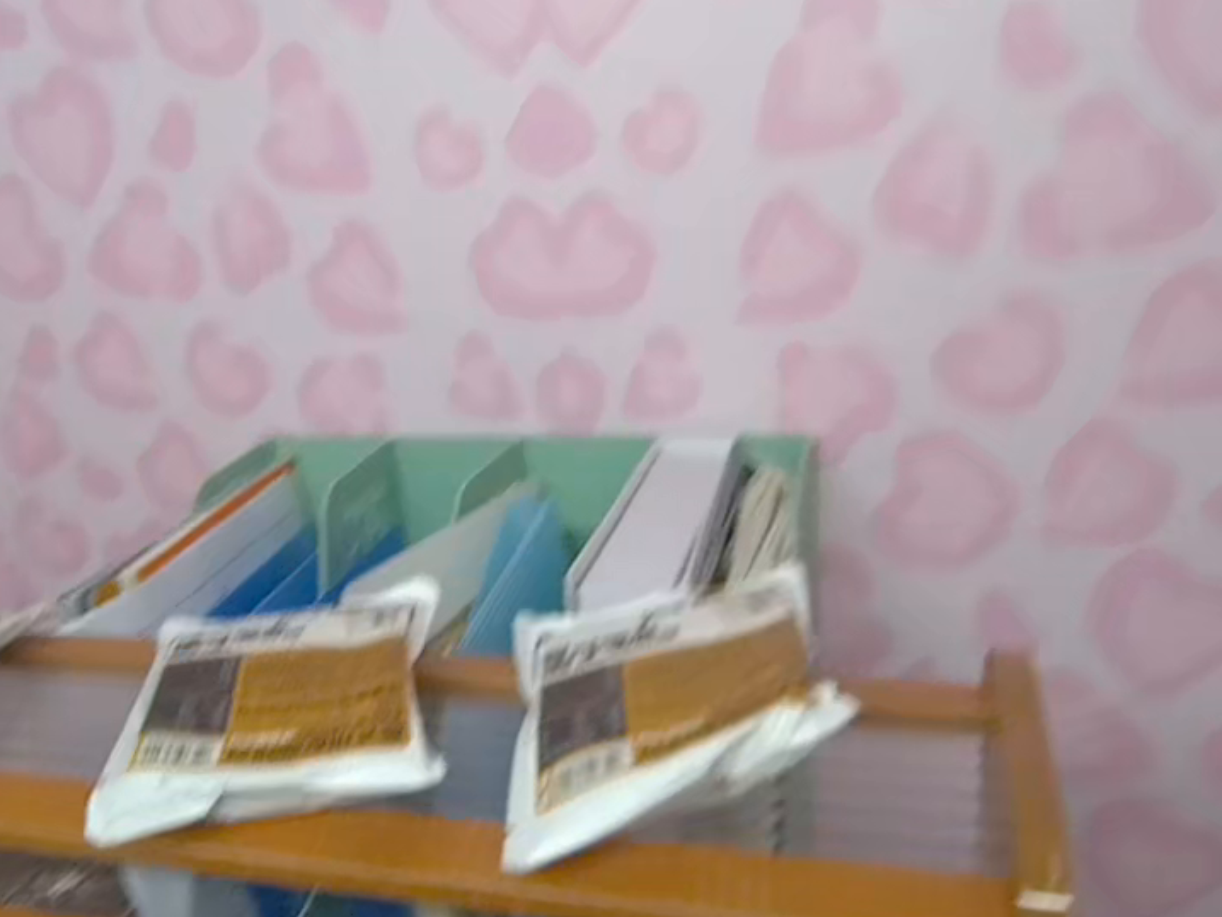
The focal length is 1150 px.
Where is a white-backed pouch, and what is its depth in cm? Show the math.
Pixel: (674, 694)
Edges: (517, 746), (810, 639)
Apparent size = √((810 − 517)² + (746 − 639)²) = 312 px
Physical size ≈ 8.4 cm
Depth = focal length × physical size / apparent size = 1150 × 8.4 / 312 = 31.0 cm
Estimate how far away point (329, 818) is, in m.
0.31
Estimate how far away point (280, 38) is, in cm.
61.8
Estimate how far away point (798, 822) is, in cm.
29.3
